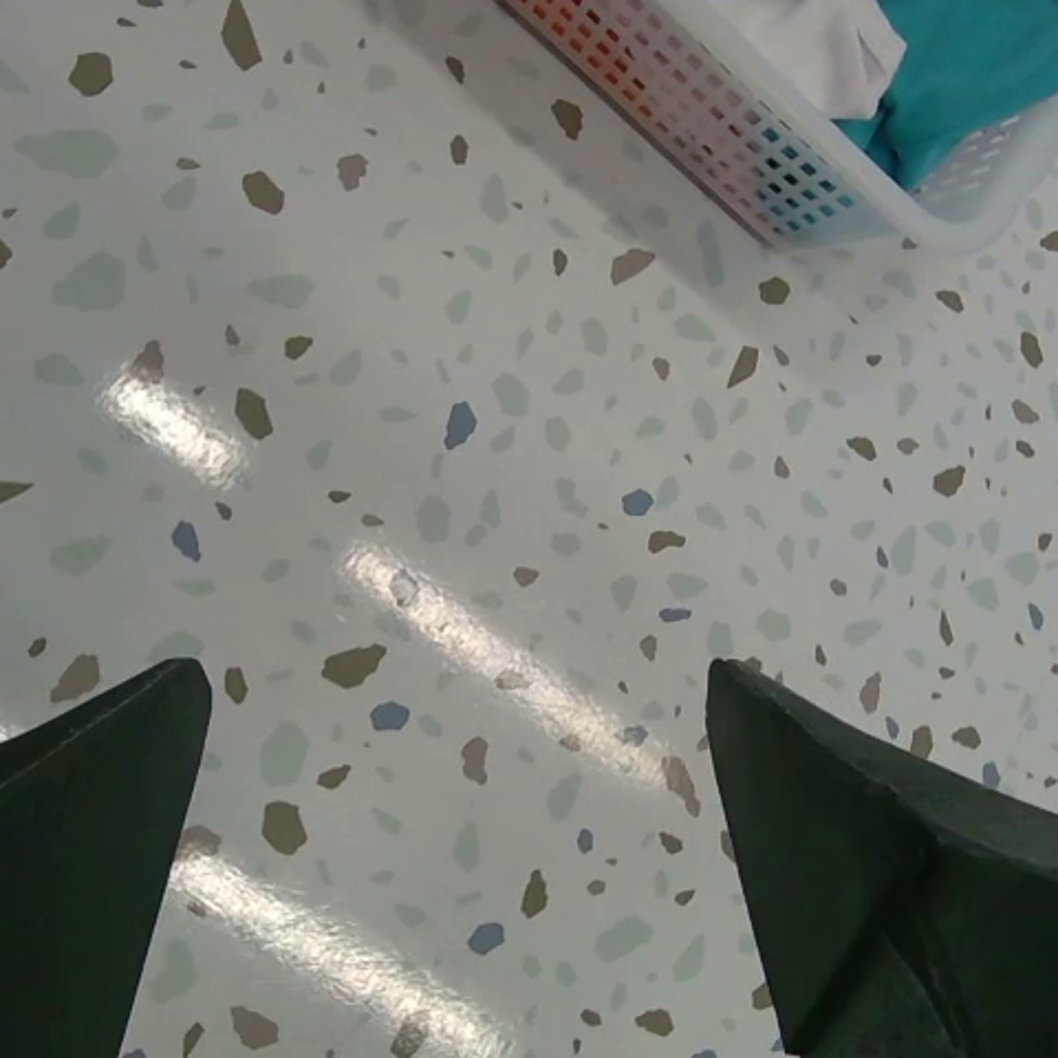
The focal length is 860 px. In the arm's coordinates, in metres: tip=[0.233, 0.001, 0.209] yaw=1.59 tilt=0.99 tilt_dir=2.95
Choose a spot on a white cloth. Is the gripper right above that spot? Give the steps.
White cloth: at (836, 49)
Going straight down, the gripper lands at: (314, 651)
Offset right in the image ≈ 0.182 m
Offset up in the image ≈ 0.235 m
Image right, in the arm's axes = (cos(yaw), sin(yaw)) = (cos(1.59), sin(1.59)) = (-0.019, 1.000)
Image up, in the arm's axes = (-sin(yaw), cos(yaw)) = (-1.000, -0.019)
Move = offset right * image right + offset up * image up = 0.182 * (-0.019, 1.000) + 0.235 * (-1.000, -0.019) = (-0.238, 0.178) m
New position = tip + move = (0.233, 0.001) + (-0.238, 0.178) = (-0.005, 0.179) m
Distance to move = sqrt((-0.238)^2 + 0.178^2) = 0.297 m
Lined up (within 0.02 m)? 0.297 >= 0.02, so no
